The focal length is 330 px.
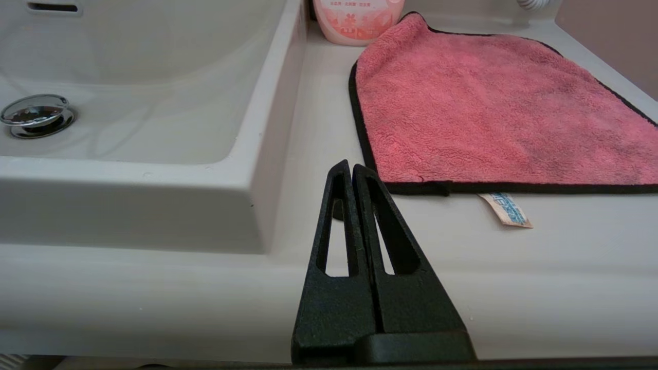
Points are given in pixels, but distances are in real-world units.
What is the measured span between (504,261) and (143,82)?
1.484ft

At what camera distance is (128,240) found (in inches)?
7.27

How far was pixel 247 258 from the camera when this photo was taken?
189mm

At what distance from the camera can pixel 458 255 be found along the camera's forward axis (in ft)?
0.655

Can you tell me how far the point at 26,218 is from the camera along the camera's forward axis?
0.567 ft

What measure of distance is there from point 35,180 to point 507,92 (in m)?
0.378

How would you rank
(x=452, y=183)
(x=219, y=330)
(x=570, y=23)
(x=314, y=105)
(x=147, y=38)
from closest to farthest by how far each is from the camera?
(x=219, y=330)
(x=452, y=183)
(x=314, y=105)
(x=147, y=38)
(x=570, y=23)

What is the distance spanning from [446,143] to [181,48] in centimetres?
33.5

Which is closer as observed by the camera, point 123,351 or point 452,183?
point 123,351

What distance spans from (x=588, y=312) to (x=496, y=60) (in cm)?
30.7

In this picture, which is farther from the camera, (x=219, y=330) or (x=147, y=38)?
(x=147, y=38)

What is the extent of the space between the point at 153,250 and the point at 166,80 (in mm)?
306

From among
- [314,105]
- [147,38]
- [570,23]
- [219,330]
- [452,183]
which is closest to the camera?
[219,330]

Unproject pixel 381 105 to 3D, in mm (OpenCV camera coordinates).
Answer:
(47, -76, 310)

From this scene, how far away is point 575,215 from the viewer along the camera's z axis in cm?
22.4

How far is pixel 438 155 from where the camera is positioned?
25.9 centimetres

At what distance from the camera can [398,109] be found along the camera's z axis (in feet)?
0.999

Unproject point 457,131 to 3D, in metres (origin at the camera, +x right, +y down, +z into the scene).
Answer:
(0.108, -0.047, 0.283)

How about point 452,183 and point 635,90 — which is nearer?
point 452,183

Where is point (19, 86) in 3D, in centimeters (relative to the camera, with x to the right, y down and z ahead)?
(-41.7, -13.3, 43.8)

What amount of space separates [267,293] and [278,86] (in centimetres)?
14.6

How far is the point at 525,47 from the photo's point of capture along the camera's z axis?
40.6cm

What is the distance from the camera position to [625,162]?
0.857ft
